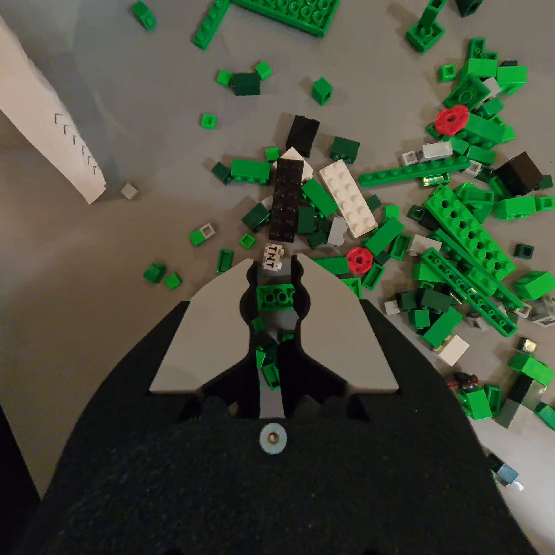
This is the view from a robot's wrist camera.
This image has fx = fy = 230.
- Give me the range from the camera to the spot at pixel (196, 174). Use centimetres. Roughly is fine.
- Roughly 15 centimetres.
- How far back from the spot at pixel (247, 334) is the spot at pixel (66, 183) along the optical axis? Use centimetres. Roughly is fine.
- Roughly 8 centimetres.
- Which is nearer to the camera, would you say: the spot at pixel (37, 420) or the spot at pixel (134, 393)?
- The spot at pixel (134, 393).
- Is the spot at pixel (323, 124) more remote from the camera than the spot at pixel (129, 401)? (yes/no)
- Yes.
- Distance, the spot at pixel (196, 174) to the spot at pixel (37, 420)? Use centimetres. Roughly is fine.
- Roughly 19 centimetres.
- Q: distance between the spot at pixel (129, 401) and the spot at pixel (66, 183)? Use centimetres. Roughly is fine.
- Roughly 17 centimetres.
